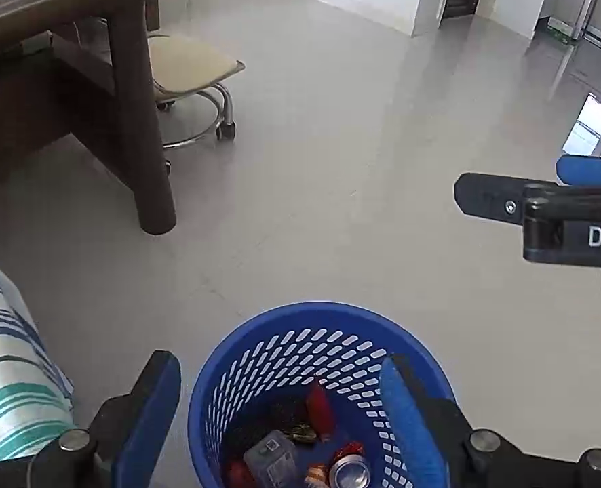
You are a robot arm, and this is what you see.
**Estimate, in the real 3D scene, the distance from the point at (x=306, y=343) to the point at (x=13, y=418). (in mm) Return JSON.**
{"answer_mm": 358}

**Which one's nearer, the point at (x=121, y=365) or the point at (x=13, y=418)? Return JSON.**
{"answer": "point at (x=13, y=418)"}

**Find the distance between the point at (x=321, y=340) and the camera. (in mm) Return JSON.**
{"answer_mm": 452}

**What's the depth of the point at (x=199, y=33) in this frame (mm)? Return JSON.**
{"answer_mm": 1509}

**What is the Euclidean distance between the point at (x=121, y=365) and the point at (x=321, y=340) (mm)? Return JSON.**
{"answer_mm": 340}

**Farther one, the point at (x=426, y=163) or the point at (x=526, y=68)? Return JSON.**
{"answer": "point at (x=526, y=68)"}

